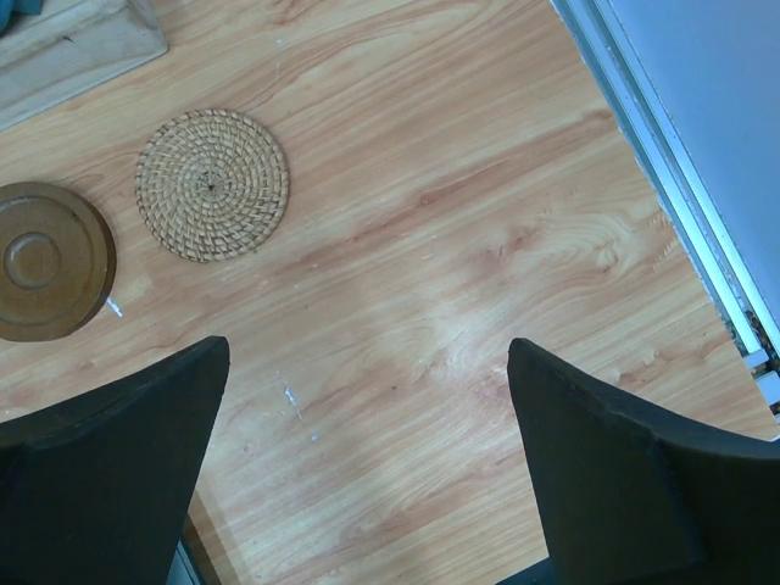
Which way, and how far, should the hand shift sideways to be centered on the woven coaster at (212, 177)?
11.4 centimeters to the left

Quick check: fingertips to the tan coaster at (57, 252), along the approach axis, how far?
14.6 centimeters

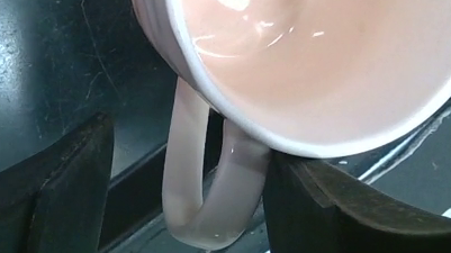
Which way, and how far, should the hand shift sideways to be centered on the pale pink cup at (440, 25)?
7.1 centimeters to the right

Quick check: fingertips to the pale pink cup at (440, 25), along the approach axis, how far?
0.7 centimeters

